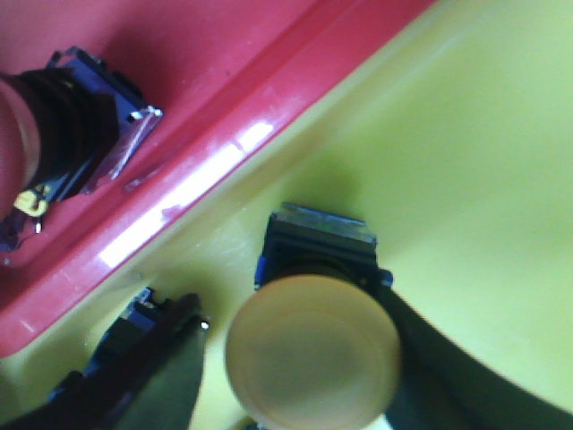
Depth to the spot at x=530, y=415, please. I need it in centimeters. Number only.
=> 6.2
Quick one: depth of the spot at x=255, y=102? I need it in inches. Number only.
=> 5.0
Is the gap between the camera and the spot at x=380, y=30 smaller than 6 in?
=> yep
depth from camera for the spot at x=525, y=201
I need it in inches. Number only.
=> 6.3
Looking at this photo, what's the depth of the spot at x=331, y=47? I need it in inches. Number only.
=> 4.8
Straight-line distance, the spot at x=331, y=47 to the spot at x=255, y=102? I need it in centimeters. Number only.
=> 2.6
